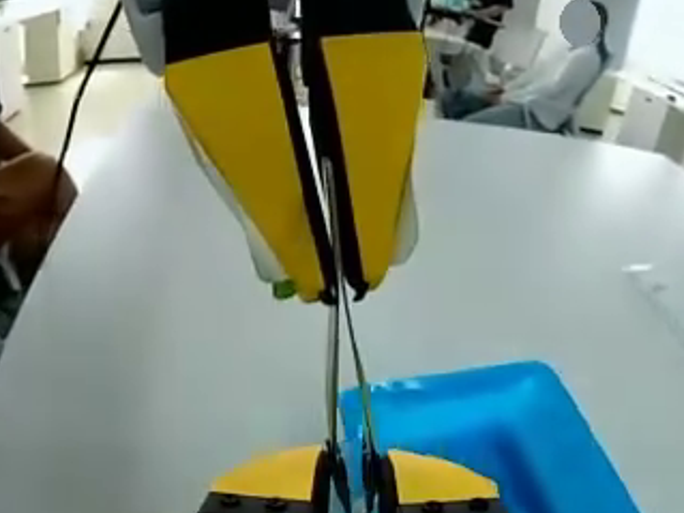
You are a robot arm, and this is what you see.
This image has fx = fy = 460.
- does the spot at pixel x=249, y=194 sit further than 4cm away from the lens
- Yes
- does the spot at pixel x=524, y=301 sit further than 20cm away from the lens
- Yes
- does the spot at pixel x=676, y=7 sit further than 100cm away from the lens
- Yes
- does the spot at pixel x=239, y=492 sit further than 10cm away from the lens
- No
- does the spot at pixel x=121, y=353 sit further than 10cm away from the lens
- Yes
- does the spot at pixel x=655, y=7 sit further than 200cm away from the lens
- Yes
